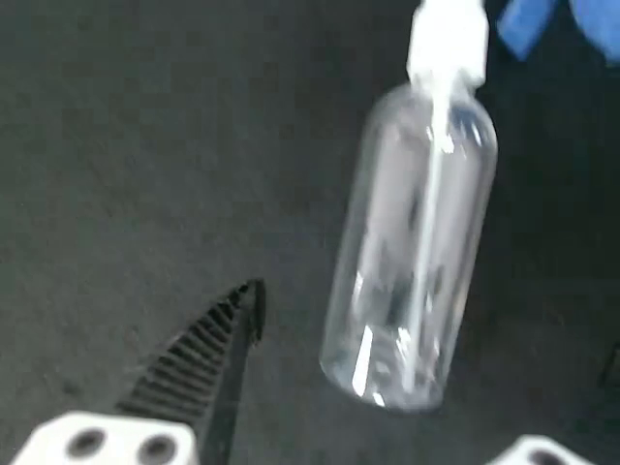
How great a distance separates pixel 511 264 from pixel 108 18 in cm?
18.9

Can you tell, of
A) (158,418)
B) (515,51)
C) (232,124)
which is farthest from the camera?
(232,124)

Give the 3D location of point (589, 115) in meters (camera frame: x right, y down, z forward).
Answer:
(0.092, -0.036, 0.143)

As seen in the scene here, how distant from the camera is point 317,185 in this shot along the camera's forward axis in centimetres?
17.2

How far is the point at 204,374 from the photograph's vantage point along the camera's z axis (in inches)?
3.76

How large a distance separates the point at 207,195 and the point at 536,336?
136 millimetres

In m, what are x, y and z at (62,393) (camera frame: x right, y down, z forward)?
(-0.119, 0.082, 0.217)

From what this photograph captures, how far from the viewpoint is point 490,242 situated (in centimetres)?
15.6

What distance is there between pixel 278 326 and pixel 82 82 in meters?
0.137

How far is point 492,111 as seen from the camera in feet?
0.494

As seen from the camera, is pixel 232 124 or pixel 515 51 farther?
pixel 232 124

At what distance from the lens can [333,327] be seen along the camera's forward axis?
0.176 metres

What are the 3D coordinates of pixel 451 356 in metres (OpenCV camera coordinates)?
(0.055, 0.048, 0.165)

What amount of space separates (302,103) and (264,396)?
0.122 m

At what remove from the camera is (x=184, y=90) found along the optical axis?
7.17 inches

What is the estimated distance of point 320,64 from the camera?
6.52 inches

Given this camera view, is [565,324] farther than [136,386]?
Yes

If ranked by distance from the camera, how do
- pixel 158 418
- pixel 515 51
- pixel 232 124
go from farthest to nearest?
pixel 232 124, pixel 515 51, pixel 158 418

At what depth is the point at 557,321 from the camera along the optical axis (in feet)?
0.505

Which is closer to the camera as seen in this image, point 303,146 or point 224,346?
point 224,346

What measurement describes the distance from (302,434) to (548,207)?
0.427 feet

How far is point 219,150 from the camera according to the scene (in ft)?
0.593

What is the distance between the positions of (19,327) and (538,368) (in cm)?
23.2
